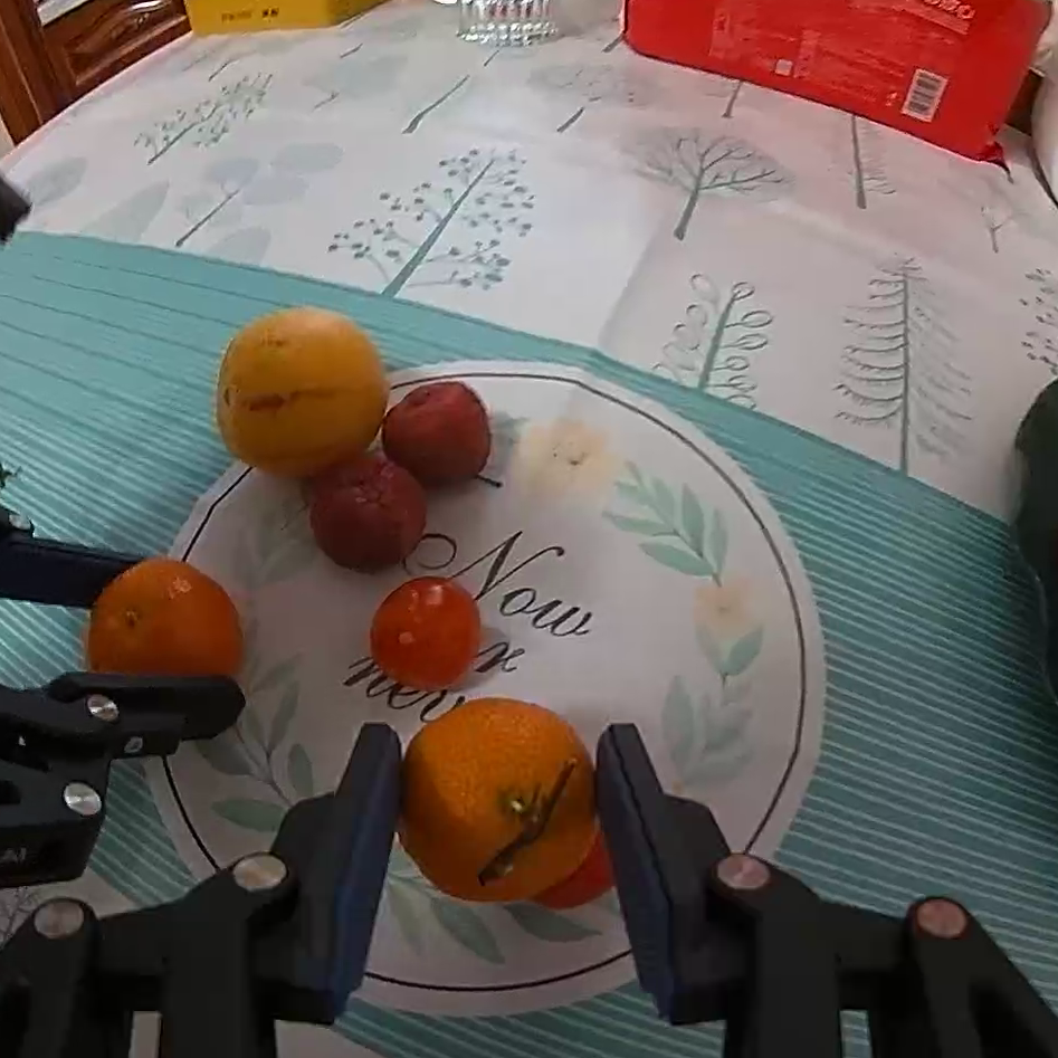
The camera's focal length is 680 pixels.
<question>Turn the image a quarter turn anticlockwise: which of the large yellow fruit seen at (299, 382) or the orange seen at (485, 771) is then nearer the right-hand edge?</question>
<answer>the orange</answer>
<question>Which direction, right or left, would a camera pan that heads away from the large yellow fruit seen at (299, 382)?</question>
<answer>right</answer>
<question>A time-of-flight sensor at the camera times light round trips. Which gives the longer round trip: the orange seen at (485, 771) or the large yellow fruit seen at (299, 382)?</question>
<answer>the large yellow fruit</answer>
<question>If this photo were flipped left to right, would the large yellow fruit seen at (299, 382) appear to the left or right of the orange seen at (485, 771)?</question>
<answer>right</answer>
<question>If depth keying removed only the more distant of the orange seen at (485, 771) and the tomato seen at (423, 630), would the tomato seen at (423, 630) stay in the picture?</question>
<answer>no</answer>
